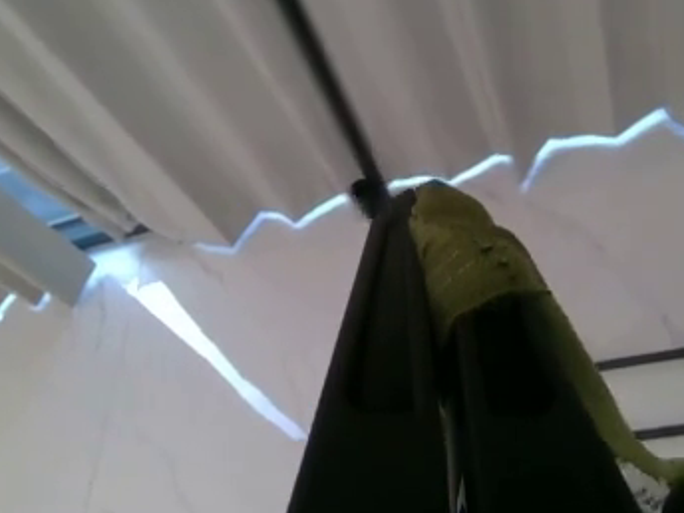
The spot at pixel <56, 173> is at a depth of 1.675 m.
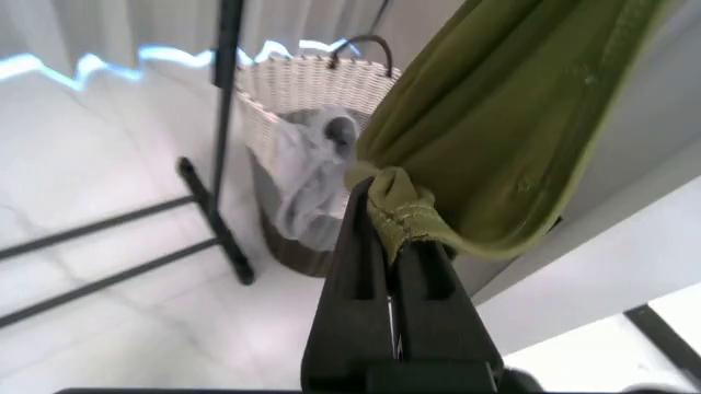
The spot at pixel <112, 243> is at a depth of 0.824 m.
